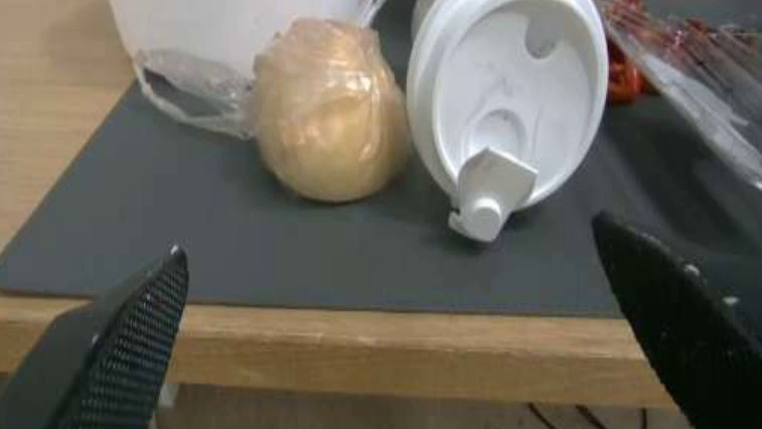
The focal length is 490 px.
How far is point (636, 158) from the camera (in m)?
0.28
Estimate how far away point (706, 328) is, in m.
0.08
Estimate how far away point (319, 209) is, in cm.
24.2
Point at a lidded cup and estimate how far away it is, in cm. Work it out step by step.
Position in the image: (508, 89)
Edges: (406, 97), (606, 97)
Apparent size = 606 − 406 = 200 px
True size ≈ 8.6 cm
Depth = focal length × true size ÷ apparent size = 490 × 8.6 ÷ 200 = 21.1 cm
